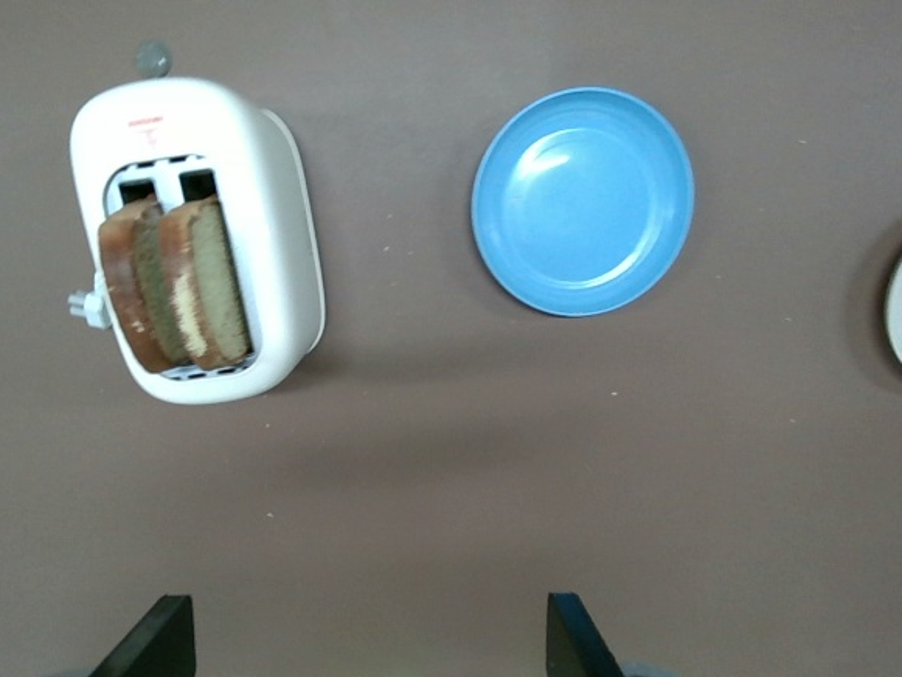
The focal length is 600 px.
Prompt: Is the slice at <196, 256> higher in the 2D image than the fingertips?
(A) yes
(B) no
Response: (A)

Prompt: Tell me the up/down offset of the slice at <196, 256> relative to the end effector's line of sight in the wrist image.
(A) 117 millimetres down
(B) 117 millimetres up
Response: (B)

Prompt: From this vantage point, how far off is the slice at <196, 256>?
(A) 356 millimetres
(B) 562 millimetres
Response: (A)

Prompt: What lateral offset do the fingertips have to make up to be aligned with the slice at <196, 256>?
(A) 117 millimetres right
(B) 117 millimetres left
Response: (B)

